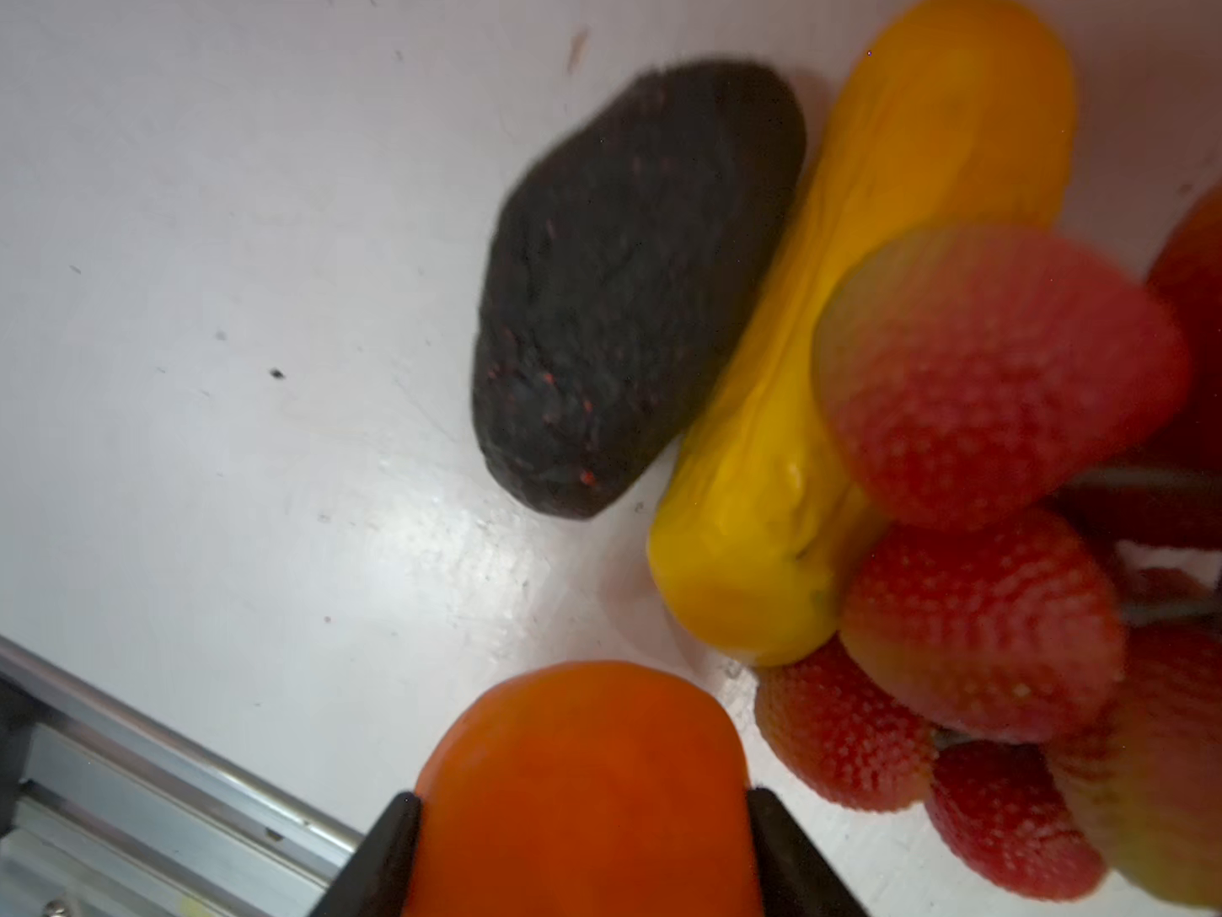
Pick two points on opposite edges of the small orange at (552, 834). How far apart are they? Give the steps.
Physical size: about 4.8 cm
Opposite edges: (419, 834), (750, 834)
Size in the image = 750 - 419 = 331 px
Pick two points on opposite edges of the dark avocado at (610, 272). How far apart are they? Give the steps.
Physical size: about 4.7 cm
Opposite edges: (496, 227), (744, 325)
Size in the image = sqrt((744 - 496)^2 + (325 - 227)^2) = 267 px
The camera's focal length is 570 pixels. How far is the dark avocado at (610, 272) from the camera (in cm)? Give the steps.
Depth = focal length * physical size / size in the image = 570 * 4.7 / 267 = 10.0 cm
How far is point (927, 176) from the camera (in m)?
0.09
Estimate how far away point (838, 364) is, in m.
0.08
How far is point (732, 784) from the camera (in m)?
0.09
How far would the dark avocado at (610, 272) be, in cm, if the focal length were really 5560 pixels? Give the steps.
Depth = focal length * physical size / size in the image = 5560 * 4.7 / 267 = 97.9 cm
